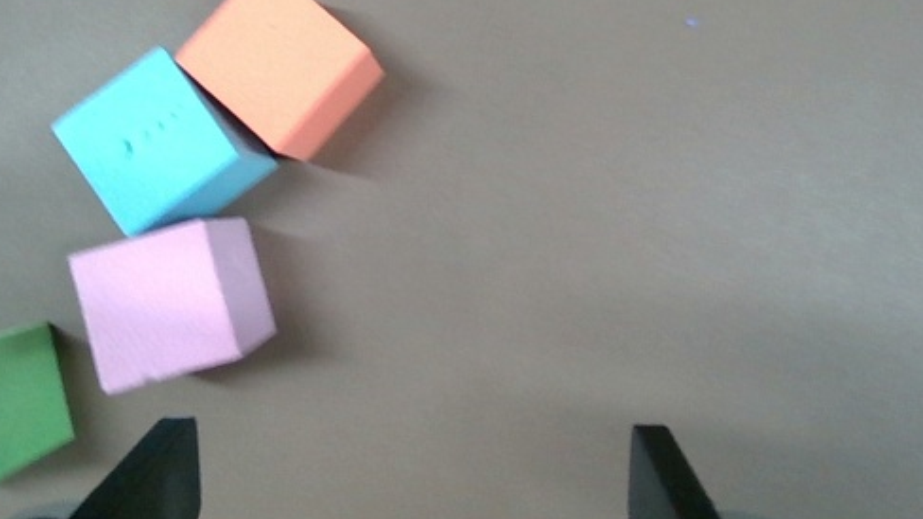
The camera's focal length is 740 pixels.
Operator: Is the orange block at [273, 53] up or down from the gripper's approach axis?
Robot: Shift up.
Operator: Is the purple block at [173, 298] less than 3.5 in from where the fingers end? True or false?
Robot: false
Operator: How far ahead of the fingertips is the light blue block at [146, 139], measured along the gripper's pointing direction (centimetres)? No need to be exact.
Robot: About 15 cm, forward only.
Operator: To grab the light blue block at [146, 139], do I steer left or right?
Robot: Left, as far as I can tell.
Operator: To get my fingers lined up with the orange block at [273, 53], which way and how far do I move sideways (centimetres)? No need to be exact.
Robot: 7 cm left, approximately.
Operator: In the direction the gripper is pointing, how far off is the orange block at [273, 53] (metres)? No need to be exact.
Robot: Around 0.16 m forward.
